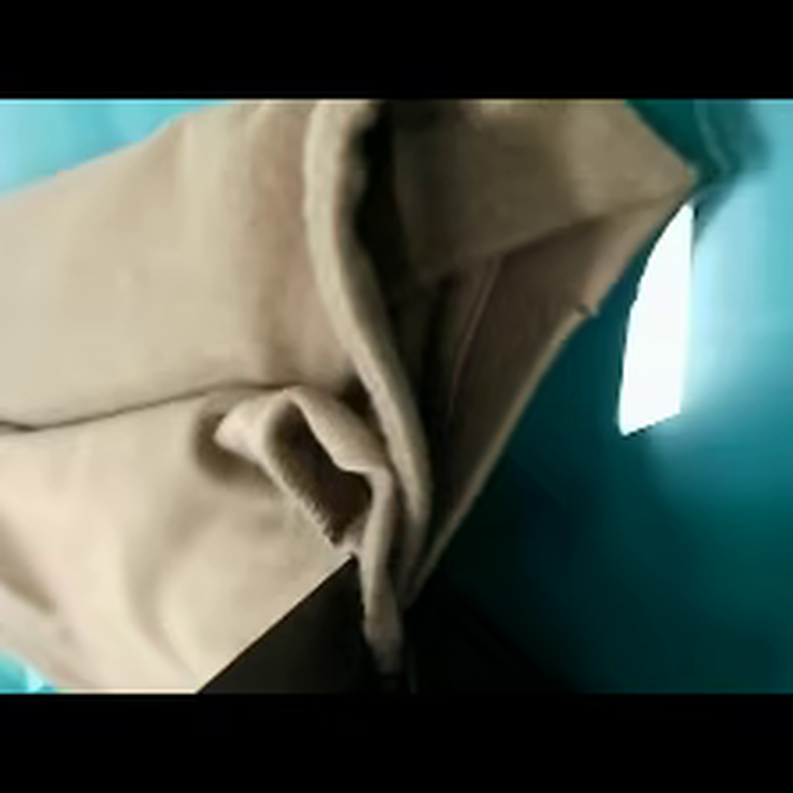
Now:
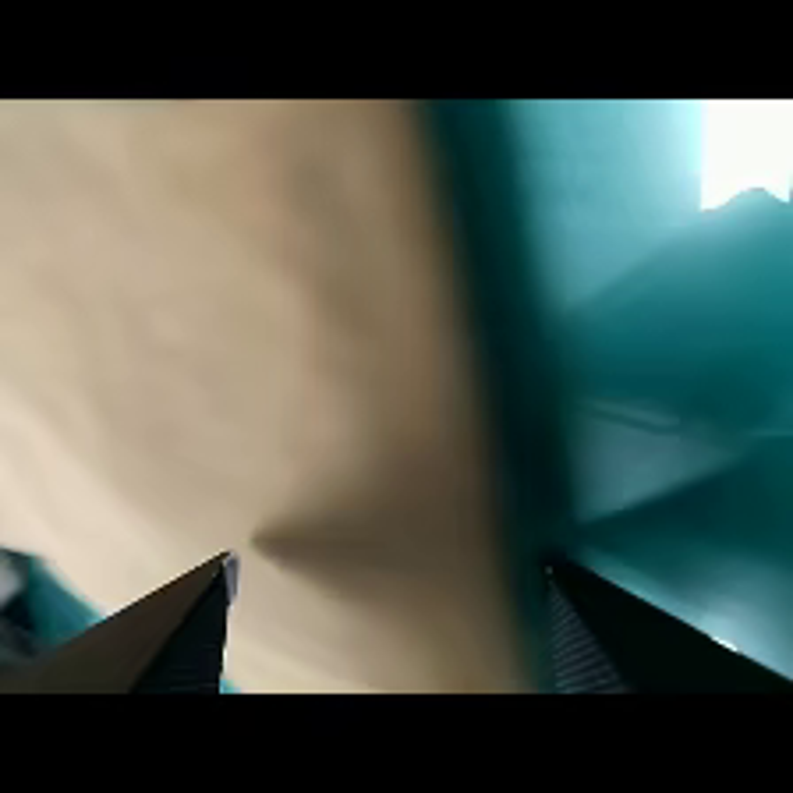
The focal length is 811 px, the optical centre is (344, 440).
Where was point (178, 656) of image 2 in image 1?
on the gripper
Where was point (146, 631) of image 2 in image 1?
on the gripper
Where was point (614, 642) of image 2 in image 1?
on the gripper
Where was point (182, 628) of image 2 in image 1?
on the gripper
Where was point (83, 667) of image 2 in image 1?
on the gripper
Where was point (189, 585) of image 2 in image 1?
on the gripper
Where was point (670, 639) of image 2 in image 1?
on the gripper
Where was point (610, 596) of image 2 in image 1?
on the gripper
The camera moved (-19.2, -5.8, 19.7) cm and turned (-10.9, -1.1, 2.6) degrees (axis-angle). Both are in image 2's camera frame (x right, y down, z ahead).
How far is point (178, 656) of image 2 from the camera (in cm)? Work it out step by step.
Same point in image 1: it moves with the camera, so can't triangulate
Depth ~ 15.8 cm
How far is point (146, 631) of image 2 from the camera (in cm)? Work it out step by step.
Same point in image 1: it moves with the camera, so can't triangulate
Depth ~ 15.0 cm
